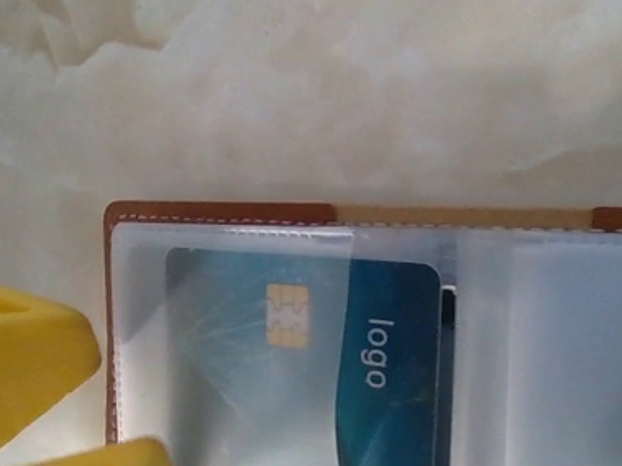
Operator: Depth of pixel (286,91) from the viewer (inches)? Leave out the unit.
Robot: 4.9
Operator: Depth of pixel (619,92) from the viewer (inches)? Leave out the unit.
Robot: 3.7
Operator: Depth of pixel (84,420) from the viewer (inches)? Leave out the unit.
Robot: 6.3
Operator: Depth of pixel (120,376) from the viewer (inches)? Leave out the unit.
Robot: 5.7
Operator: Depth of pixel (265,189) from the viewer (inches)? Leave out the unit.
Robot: 5.1
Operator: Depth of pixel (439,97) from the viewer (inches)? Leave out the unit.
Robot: 4.3
